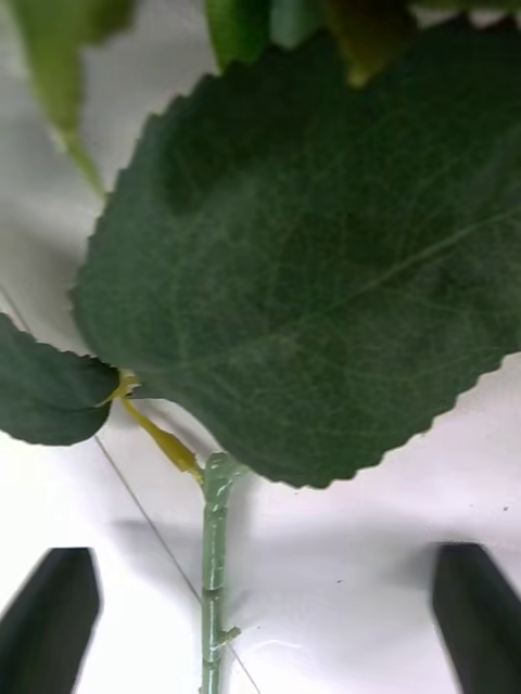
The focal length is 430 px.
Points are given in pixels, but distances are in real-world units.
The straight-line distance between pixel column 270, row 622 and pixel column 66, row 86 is 5.2 inches.
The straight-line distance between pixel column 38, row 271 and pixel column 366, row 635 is 4.7 inches.
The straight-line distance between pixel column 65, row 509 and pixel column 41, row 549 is 0.8 inches.
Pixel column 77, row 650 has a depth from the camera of 3.6 inches.
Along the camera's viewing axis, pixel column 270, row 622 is 4.6 inches out.
